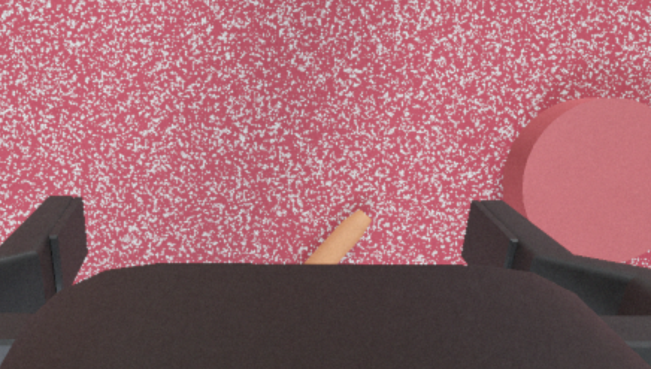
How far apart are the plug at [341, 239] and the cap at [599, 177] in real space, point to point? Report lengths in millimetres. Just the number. 92
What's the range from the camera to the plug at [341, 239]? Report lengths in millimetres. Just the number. 197
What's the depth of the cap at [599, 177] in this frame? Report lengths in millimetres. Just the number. 204
